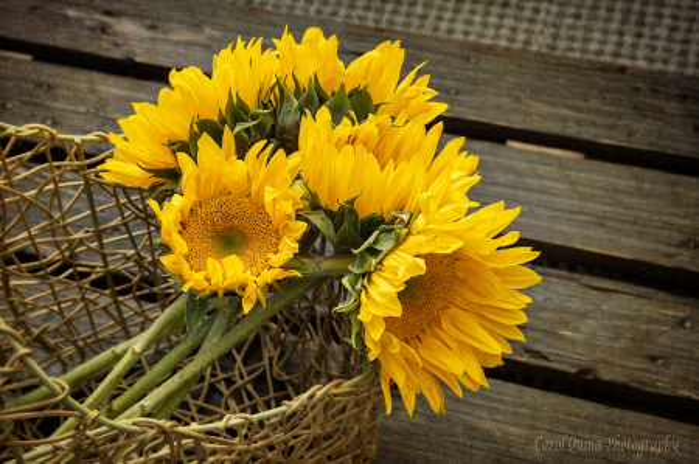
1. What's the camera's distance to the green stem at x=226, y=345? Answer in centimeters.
Roughly 50.1 cm.
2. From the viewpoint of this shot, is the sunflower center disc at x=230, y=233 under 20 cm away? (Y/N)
N
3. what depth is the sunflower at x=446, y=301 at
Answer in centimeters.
Roughly 49.2 cm from the viewpoint.
